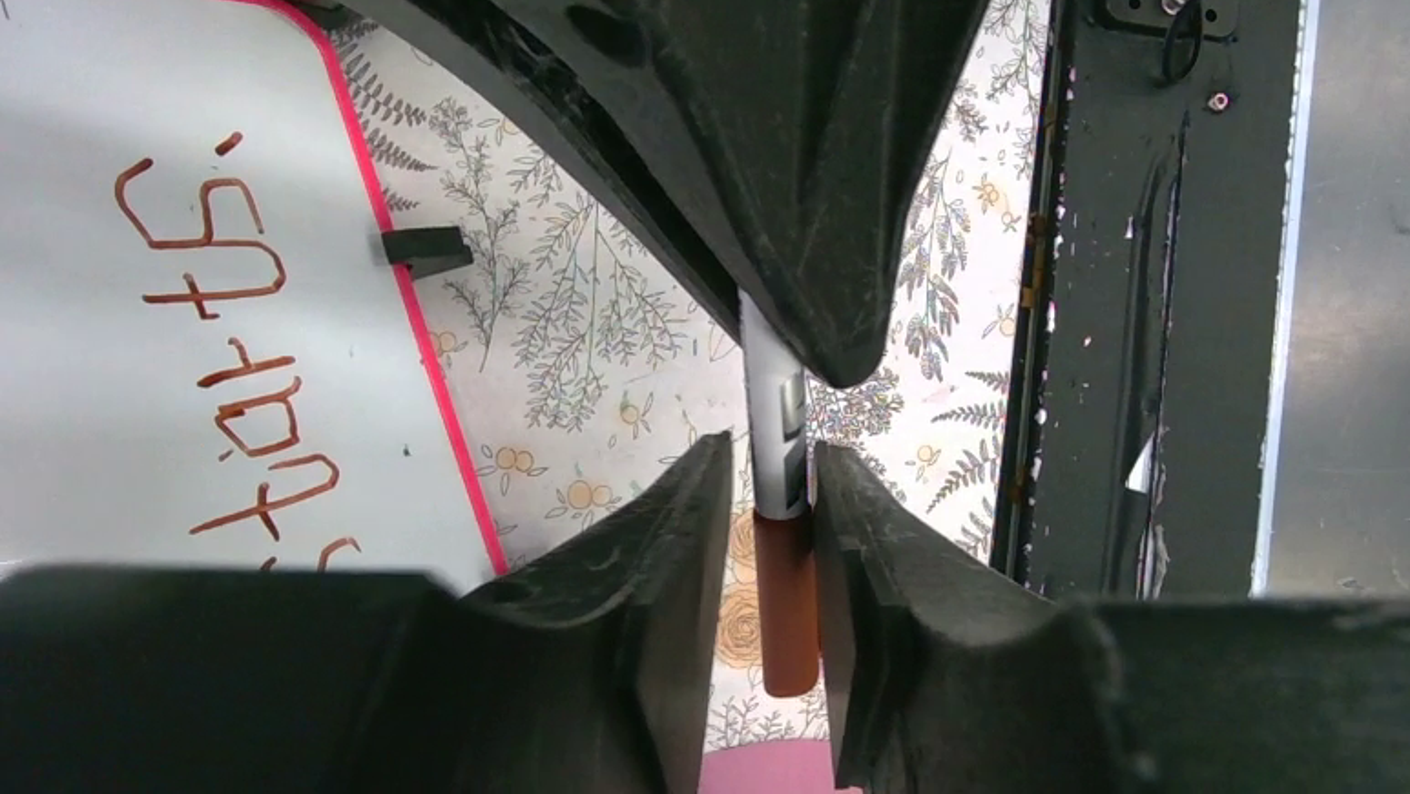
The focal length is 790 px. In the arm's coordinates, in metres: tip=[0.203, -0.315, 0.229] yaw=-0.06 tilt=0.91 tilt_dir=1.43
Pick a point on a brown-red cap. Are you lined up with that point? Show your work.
Brown-red cap: at (788, 603)
Going straight down, the gripper lands at: (765, 462)
Gap right in the image ≈ 0.004 m
Gap up in the image ≈ -0.027 m
Image right, in the arm's axes = (cos(yaw), sin(yaw)) = (cos(-0.06), sin(-0.06)) = (0.998, -0.060)
Image up, in the arm's axes = (-sin(yaw), cos(yaw)) = (0.060, 0.998)
Move = gap right × image right + gap up × image up = 0.004 × (0.998, -0.060) + (-0.027) × (0.060, 0.998) = (0.002, -0.027) m
Goal = tip + move = (0.203, -0.315) + (0.002, -0.027) = (0.205, -0.342) m
Distance to move = √(0.002² + (-0.027)²) = 0.027 m
Lined up (within 0.02 m)? 0.027 ≥ 0.02, so no
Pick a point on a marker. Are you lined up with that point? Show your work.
Marker: at (777, 438)
Going straight down, the gripper lands at: (765, 462)
Gap right in the image ≈ 0.000 m
Gap up in the image ≈ 0.005 m
Image right, in the arm's axes = (cos(yaw), sin(yaw)) = (cos(-0.06), sin(-0.06)) = (0.998, -0.060)
Image up, in the arm's axes = (-sin(yaw), cos(yaw)) = (0.060, 0.998)
Move = gap right × image right + gap up × image up = 0.000 × (0.998, -0.060) + 0.005 × (0.060, 0.998) = (0.000, 0.005) m
Goal = tip + move = (0.203, -0.315) + (0.000, 0.005) = (0.203, -0.310) m
Distance to move = √(0.000² + 0.005²) = 0.005 m
Lined up (within 0.02 m)? 0.005 < 0.02, so yes
